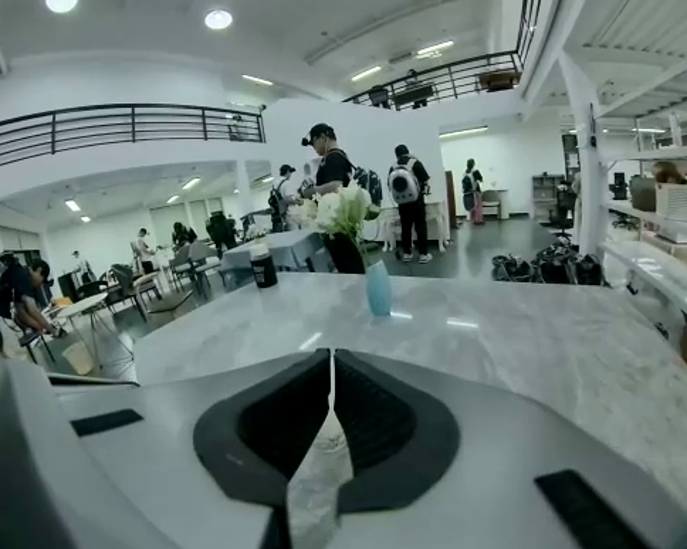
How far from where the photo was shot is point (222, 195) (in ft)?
16.23

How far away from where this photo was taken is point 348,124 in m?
3.36

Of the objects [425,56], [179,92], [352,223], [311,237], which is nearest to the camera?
[352,223]

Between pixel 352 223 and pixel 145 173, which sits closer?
pixel 352 223

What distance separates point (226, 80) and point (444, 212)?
19.275ft

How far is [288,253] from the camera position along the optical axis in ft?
4.80

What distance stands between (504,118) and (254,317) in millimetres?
6079

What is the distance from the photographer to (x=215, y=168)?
400.0cm

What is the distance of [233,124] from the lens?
3916mm

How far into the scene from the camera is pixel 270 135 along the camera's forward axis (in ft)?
13.95

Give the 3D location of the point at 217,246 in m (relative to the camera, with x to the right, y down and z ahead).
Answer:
(-2.245, -0.467, 3.455)

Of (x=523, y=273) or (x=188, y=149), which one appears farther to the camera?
(x=188, y=149)

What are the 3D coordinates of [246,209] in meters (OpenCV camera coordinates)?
(-2.210, -1.451, 4.427)

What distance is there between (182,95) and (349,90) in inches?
211.24

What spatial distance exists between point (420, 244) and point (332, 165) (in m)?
1.86

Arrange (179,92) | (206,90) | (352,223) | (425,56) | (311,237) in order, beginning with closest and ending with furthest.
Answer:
(352,223) → (311,237) → (179,92) → (206,90) → (425,56)

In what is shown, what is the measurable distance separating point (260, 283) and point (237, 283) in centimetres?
119.3

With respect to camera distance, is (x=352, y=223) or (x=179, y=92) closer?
(x=352, y=223)

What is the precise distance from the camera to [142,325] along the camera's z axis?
221.4 centimetres

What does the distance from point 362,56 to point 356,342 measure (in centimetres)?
800.7

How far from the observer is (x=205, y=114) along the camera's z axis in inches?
131.40

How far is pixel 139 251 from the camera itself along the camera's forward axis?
3693 millimetres

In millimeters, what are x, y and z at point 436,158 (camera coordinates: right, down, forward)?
(1528, -1838, 3009)
